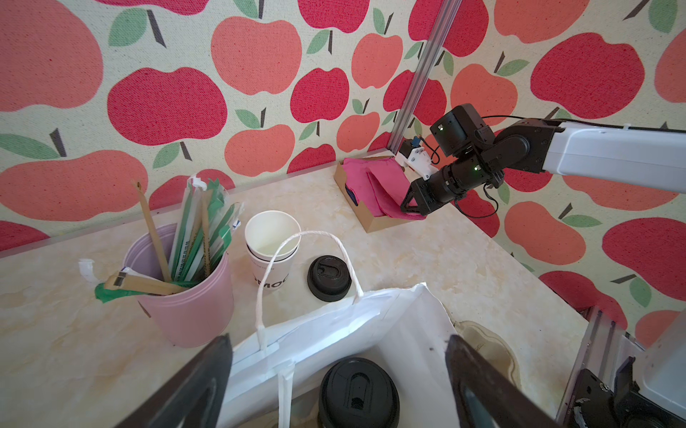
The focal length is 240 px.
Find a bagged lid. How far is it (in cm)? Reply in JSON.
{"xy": [358, 389], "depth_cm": 26.3}
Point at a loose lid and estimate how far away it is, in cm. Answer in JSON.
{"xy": [329, 277], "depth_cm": 46.8}
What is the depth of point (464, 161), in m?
0.406
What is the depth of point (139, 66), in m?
0.380
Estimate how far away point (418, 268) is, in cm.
56.7
